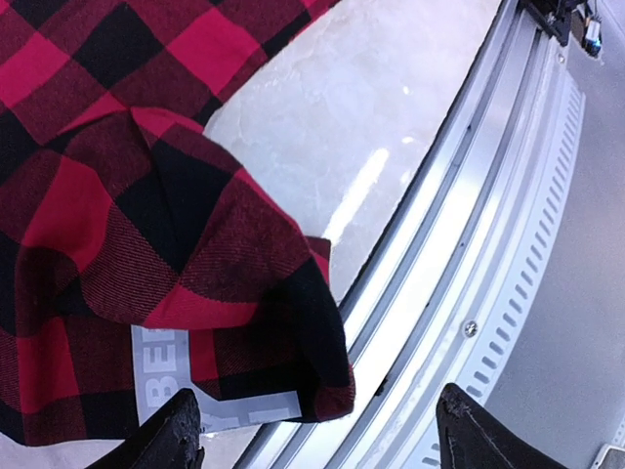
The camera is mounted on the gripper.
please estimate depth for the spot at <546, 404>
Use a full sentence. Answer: The estimated depth of the spot at <546, 404> from the camera is 21.9 cm.
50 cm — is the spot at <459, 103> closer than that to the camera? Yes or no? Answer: yes
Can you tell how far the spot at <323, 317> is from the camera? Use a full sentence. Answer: Along the camera's viewing axis, the spot at <323, 317> is 9.9 cm out.
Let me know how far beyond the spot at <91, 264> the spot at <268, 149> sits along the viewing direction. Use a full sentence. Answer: With the spot at <91, 264> set to zero depth, the spot at <268, 149> sits at 5.2 cm.
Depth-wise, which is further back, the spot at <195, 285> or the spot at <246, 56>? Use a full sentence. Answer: Out of the spot at <195, 285> and the spot at <246, 56>, the one further from the camera is the spot at <246, 56>.
